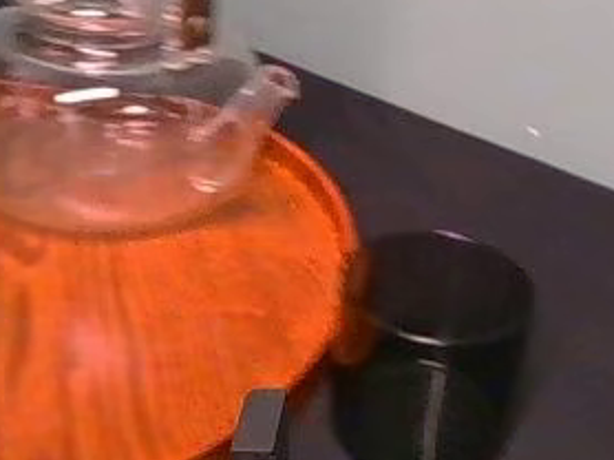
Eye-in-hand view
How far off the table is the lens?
approximately 8.6 inches
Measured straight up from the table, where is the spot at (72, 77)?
approximately 3.0 inches
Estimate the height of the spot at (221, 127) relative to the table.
approximately 2.3 inches
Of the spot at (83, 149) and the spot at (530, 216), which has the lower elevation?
the spot at (530, 216)
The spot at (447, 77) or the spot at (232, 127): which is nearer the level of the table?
the spot at (447, 77)
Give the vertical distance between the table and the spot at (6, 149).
approximately 1.8 inches
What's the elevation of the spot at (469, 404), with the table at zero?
approximately 1.3 inches
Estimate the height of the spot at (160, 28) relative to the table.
approximately 3.7 inches
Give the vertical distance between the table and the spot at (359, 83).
approximately 0.0 inches
